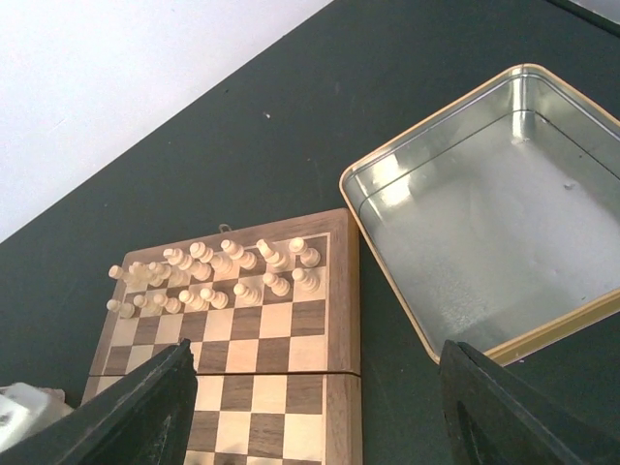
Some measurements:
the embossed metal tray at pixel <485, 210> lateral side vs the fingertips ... right
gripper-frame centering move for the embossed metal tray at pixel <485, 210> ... right: 0.143 meters, down: 0.048 meters
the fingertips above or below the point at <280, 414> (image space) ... above
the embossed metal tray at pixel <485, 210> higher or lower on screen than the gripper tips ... higher
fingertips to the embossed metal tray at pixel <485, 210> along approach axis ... 0.222 meters
